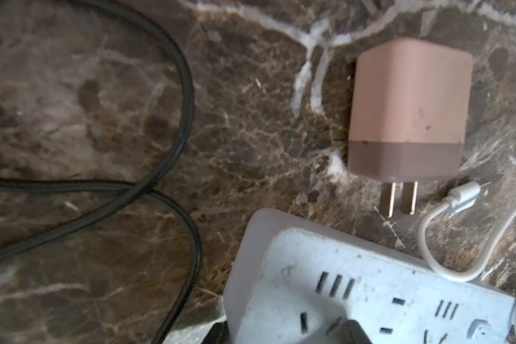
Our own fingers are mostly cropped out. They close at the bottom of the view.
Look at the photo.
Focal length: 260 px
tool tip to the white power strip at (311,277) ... 3 centimeters.
